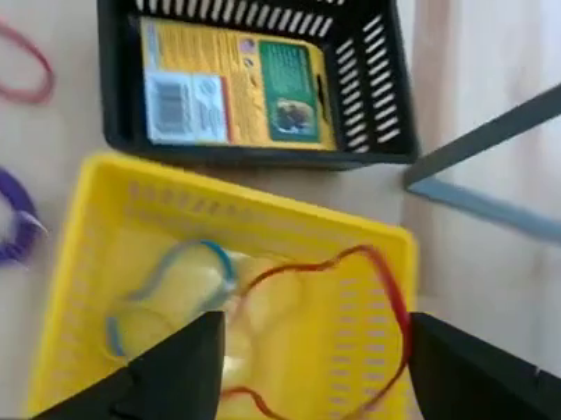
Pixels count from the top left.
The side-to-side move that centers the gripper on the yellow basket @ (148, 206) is 7 centimetres left.
